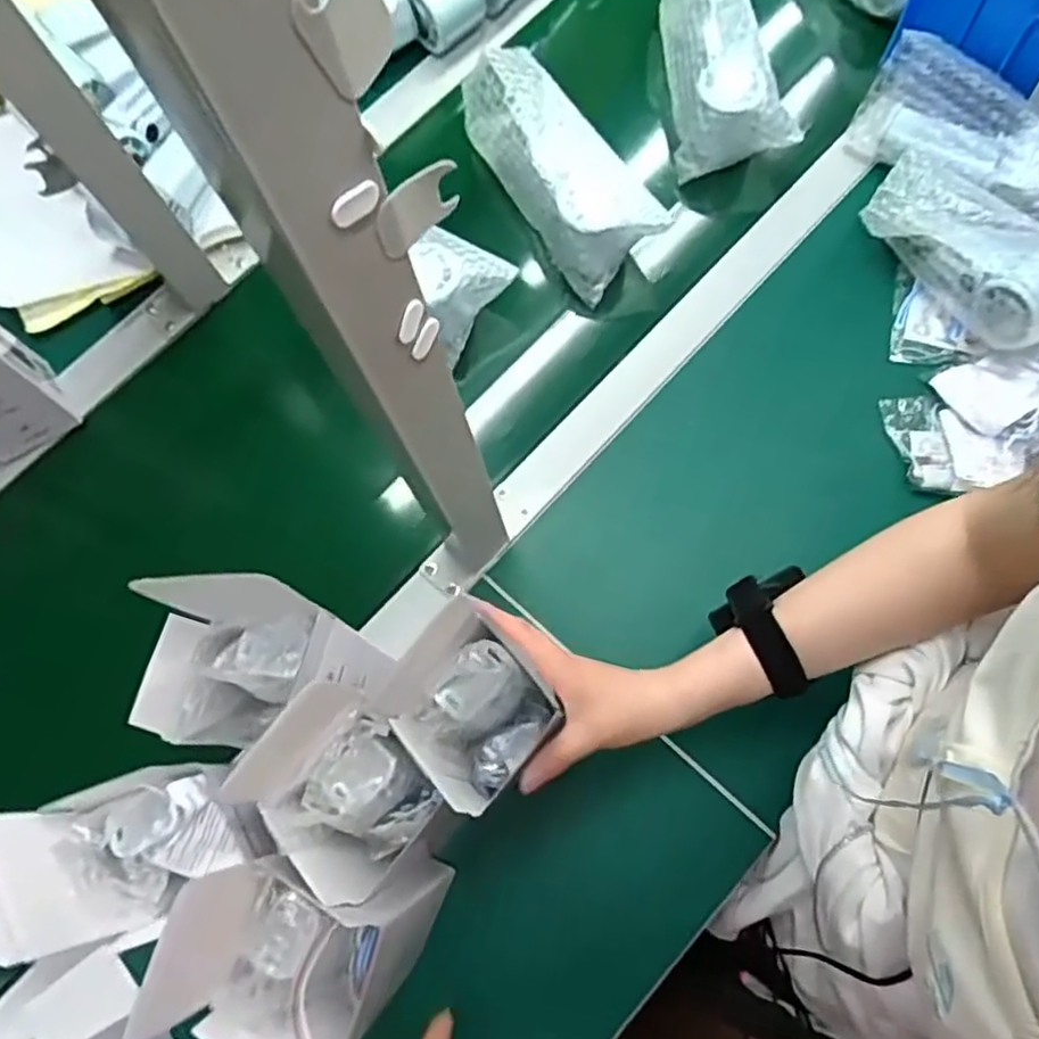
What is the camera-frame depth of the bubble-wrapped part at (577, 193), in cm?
63.7
